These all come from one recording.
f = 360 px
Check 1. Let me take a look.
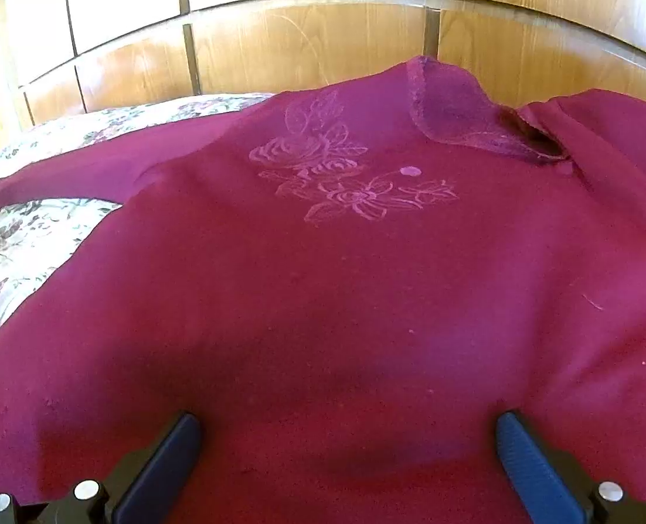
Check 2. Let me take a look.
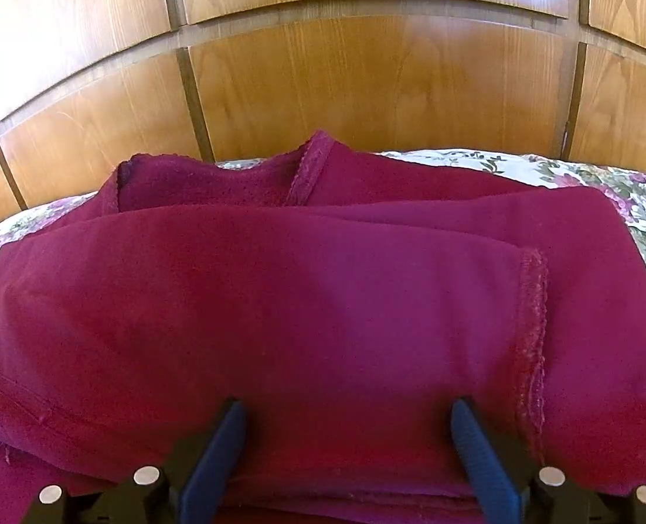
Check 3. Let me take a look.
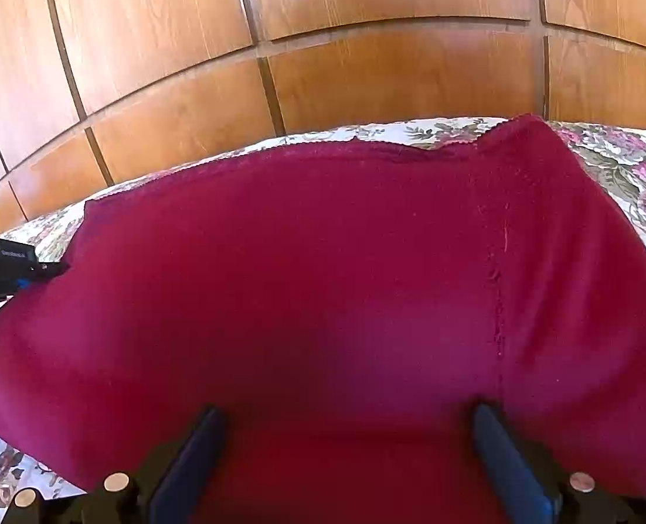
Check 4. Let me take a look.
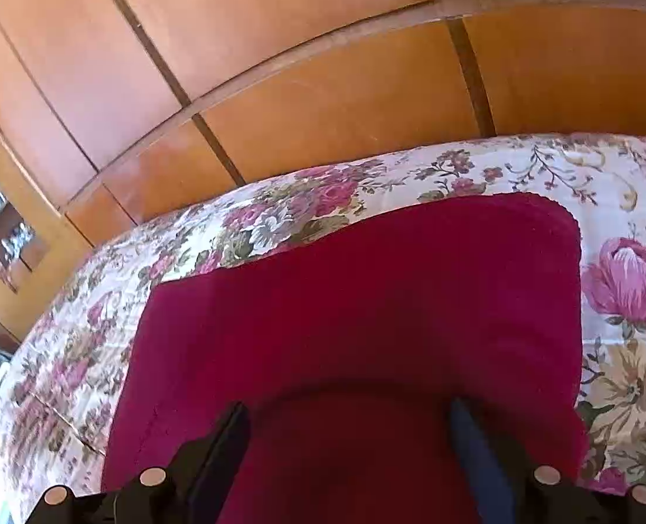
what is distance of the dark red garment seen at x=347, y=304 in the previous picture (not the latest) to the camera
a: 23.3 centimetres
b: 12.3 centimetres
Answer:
b
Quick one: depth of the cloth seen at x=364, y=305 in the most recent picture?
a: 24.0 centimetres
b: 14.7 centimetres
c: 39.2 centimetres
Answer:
b
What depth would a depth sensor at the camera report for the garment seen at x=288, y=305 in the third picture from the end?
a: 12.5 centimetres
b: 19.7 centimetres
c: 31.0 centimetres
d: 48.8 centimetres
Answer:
a
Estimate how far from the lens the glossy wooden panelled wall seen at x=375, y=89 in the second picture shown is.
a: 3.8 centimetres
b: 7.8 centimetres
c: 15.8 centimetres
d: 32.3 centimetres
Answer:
d
